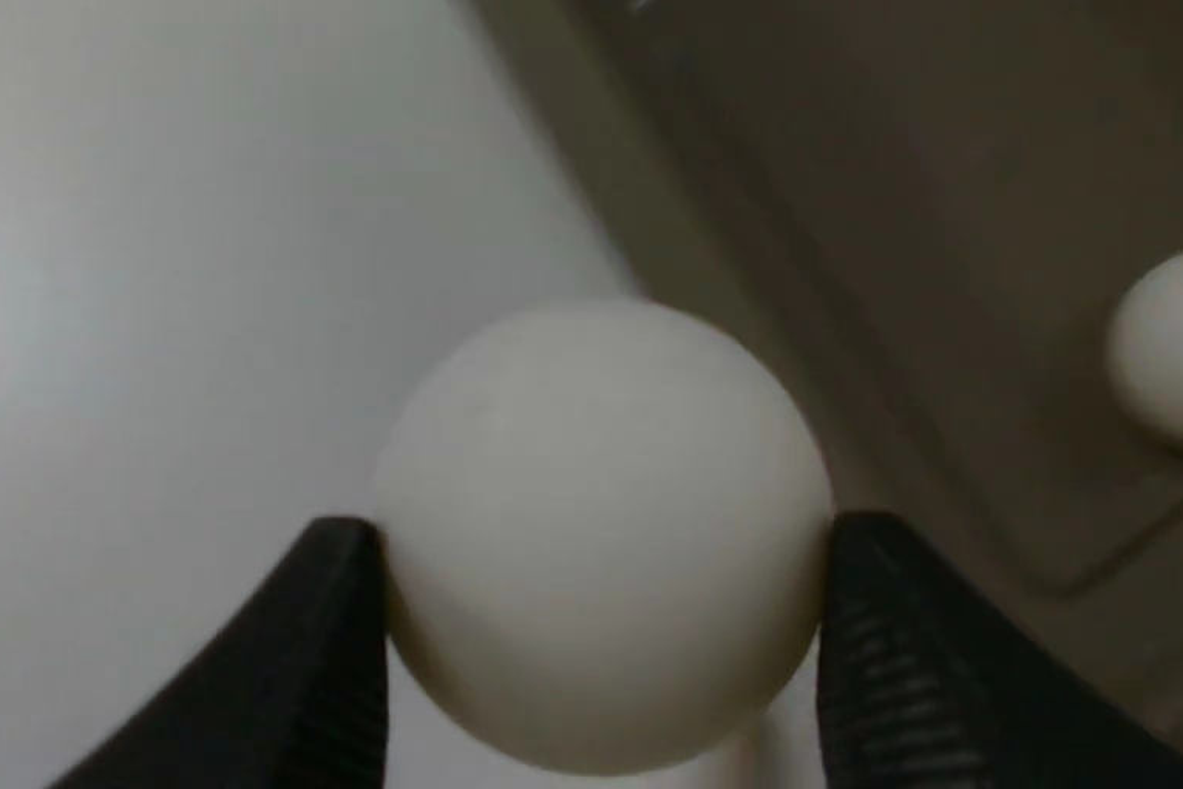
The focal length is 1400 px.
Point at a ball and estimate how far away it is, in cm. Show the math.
Pixel: (604, 505)
Endpoints: (388, 569), (831, 505)
Apparent size = √((831 - 388)² + (569 - 505)²) = 448 px
Actual size ≈ 3.8 cm
Depth = focal length × actual size / apparent size = 1400 × 3.8 / 448 = 11.9 cm
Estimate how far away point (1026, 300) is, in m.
0.314
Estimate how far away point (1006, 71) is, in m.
0.328
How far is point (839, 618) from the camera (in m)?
0.105
